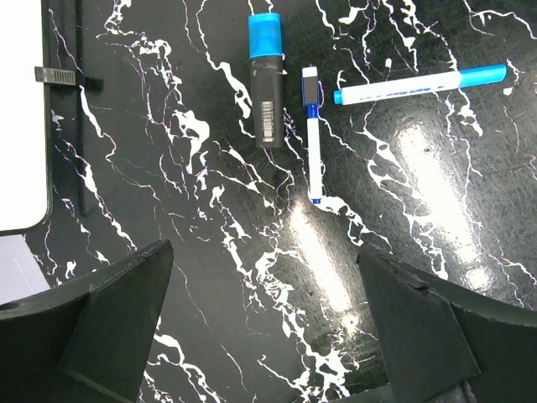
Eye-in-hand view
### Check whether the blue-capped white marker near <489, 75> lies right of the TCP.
Yes.

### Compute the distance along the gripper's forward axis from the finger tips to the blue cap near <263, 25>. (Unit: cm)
The fingertips would draw even with the blue cap near <263, 25> after a forward move of 19.4cm.

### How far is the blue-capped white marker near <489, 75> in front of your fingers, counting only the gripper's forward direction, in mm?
The approach depth from the fingertips to the blue-capped white marker near <489, 75> is about 145mm.

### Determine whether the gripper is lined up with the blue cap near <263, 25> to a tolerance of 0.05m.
Yes.

